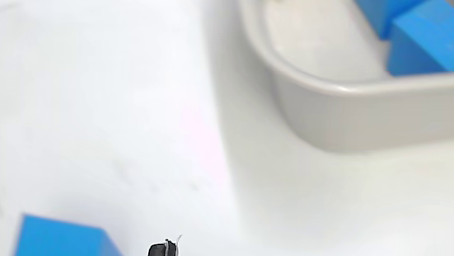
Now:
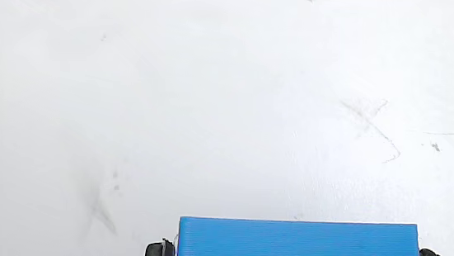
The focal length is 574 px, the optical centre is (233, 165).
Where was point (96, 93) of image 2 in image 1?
[9, 146]
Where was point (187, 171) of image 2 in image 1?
[44, 191]
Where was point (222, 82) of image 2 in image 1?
[68, 148]
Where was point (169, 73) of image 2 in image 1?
[45, 140]
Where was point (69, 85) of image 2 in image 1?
out of view
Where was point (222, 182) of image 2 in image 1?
[58, 199]
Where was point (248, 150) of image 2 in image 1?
[73, 185]
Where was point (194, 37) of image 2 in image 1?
[60, 121]
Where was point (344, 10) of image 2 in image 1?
[139, 112]
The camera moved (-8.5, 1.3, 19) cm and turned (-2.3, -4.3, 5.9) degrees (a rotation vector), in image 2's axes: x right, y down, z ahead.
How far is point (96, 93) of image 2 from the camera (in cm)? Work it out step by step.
Match in image 1: (9, 146)
Lens distortion: too large to triangulate
Depth by eye ≈ 21.2 cm
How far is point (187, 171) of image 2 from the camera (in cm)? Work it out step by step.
Match in image 1: (44, 191)
Lens distortion: too large to triangulate
Depth by eye ≈ 19.2 cm
